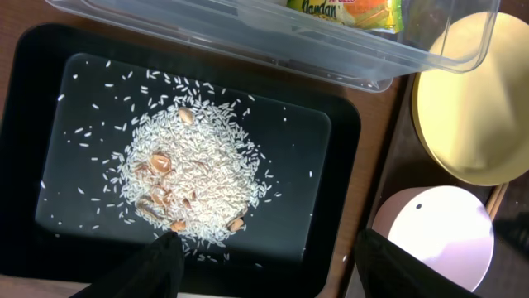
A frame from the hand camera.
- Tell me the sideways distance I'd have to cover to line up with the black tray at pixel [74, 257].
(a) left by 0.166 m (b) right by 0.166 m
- (a) left by 0.166 m
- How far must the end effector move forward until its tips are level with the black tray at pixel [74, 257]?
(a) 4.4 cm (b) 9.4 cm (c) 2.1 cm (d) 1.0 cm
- (b) 9.4 cm
